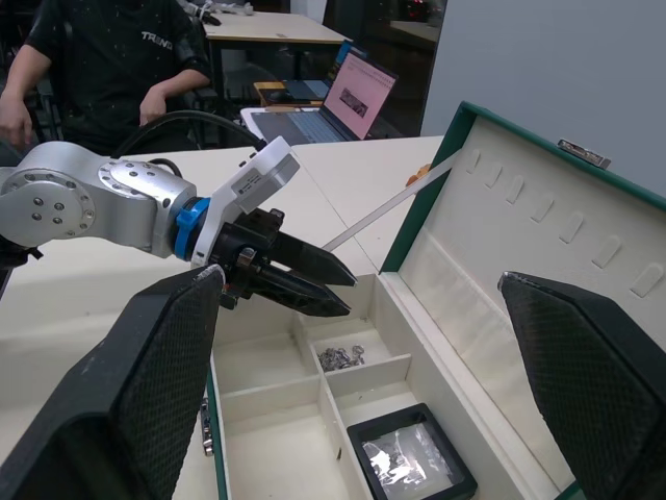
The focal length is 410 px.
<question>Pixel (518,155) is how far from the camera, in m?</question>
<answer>0.288 m</answer>
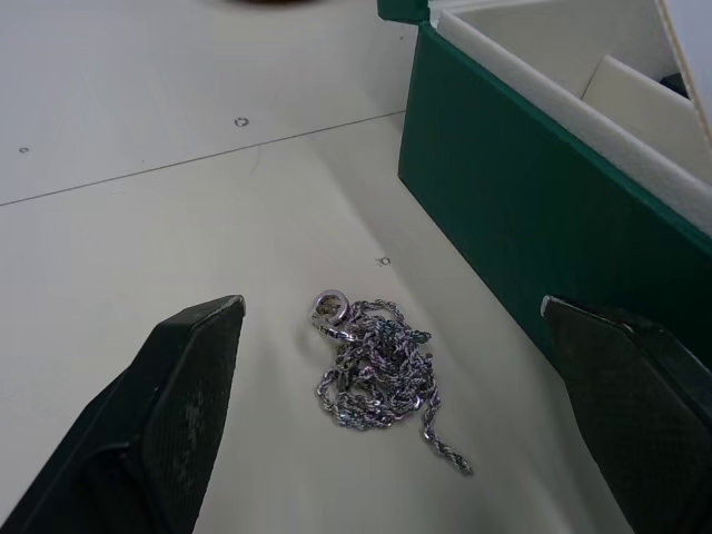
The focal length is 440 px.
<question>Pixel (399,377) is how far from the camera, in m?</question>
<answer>0.116 m</answer>
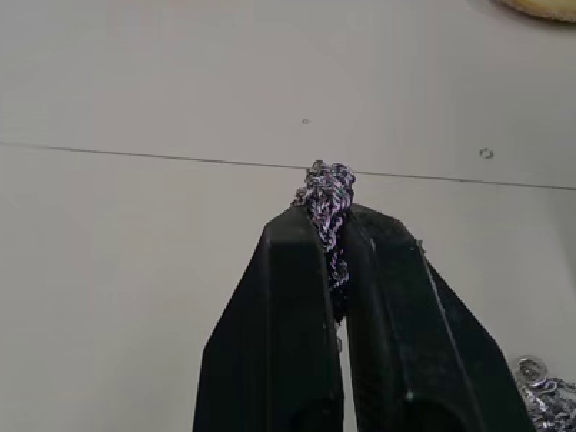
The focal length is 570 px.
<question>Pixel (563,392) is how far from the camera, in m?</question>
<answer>0.189 m</answer>
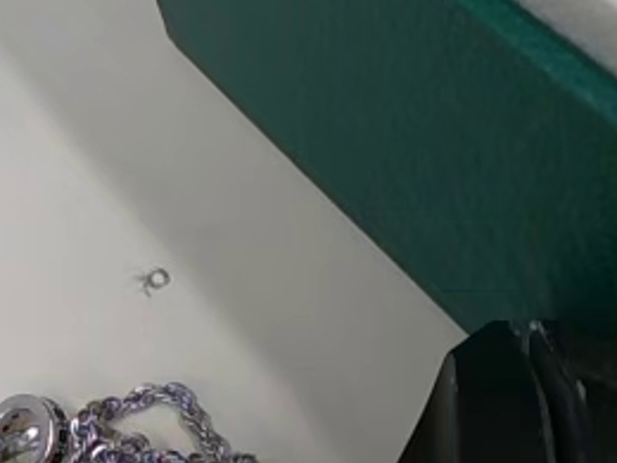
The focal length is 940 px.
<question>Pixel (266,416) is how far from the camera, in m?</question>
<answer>0.122 m</answer>
